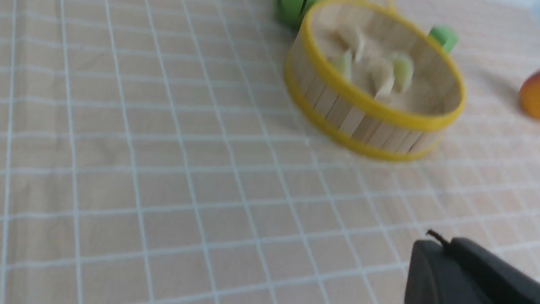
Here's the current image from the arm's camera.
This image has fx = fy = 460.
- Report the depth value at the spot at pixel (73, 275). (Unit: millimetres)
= 326
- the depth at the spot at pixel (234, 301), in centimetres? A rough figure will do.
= 36
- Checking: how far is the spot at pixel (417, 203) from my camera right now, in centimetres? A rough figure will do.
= 54
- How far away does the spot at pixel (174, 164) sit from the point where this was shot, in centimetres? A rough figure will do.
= 44
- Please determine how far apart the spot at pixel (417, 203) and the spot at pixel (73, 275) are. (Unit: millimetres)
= 383
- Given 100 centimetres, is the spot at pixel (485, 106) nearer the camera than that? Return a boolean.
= true
